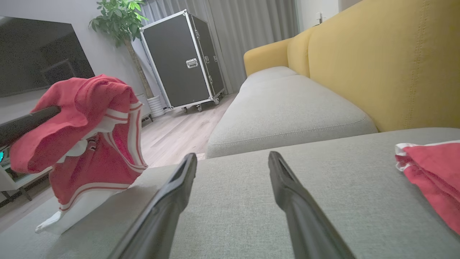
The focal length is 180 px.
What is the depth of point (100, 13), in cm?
267.1
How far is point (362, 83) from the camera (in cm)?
59.9
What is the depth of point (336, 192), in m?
0.23
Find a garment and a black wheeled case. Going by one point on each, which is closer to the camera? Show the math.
Garment: at (93, 143), depth ≈ 27.8 cm
Black wheeled case: at (179, 61), depth ≈ 247.5 cm
Comparison: 27.8 < 247.5
Closer: garment
